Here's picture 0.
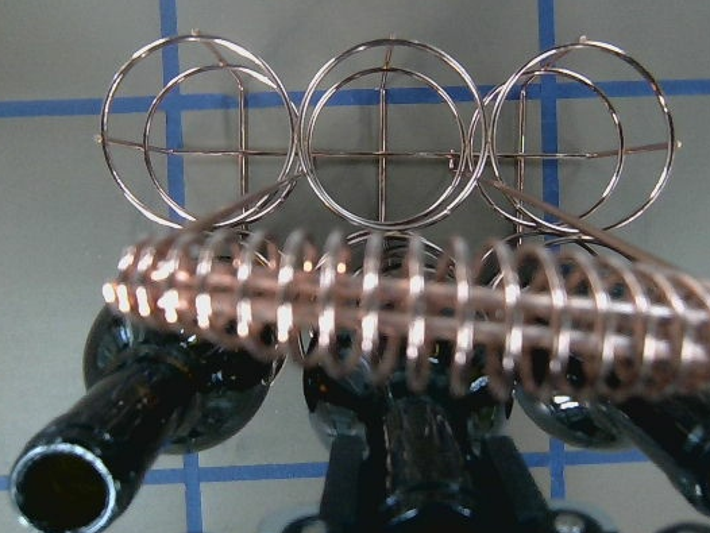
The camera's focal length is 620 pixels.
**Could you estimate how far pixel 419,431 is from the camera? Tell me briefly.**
I'd say 0.151 m.

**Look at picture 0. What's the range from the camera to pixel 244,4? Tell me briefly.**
The depth is 0.383 m.

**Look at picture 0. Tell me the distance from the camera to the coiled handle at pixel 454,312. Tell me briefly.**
That's 0.122 m.

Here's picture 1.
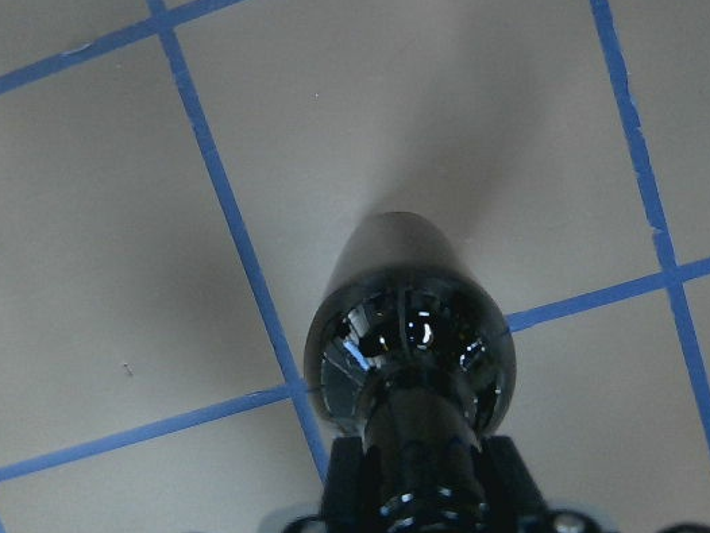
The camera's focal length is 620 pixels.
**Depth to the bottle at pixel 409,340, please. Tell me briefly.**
About 0.200 m from the camera.

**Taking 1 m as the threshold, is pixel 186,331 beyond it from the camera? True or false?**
False

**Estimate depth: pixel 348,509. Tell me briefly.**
0.124 m or so.

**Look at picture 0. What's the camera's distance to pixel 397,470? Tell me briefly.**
It's about 0.136 m away.

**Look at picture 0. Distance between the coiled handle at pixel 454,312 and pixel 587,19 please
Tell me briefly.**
It comes to 0.332 m.

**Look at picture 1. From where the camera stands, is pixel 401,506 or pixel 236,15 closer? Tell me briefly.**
Pixel 401,506, it seems.

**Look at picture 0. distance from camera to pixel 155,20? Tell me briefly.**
The depth is 0.385 m.

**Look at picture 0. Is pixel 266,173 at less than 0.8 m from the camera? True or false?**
True

